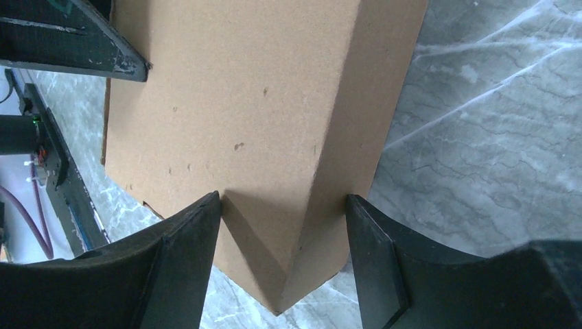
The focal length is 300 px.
**In this wrist-cam shot, is the box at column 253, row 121 on the left or the right side of the fingers?**
Left

